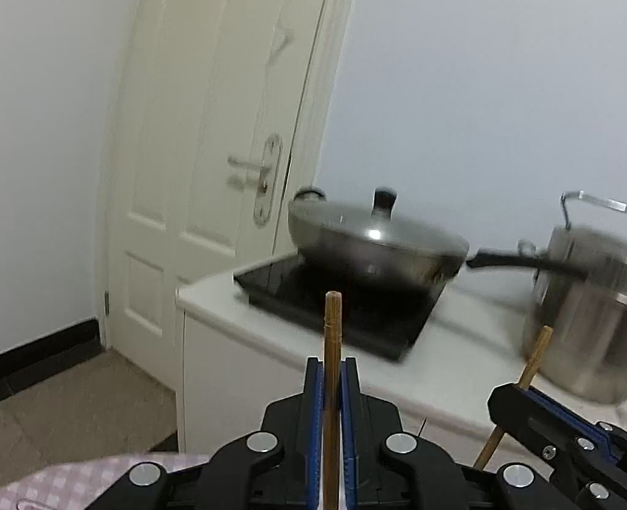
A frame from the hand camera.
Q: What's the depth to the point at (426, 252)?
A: 437 mm
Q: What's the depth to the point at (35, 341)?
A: 1064 mm
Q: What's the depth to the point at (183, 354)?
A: 481 mm
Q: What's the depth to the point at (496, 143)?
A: 651 mm
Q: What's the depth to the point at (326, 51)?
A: 744 mm
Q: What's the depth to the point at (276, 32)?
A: 789 mm
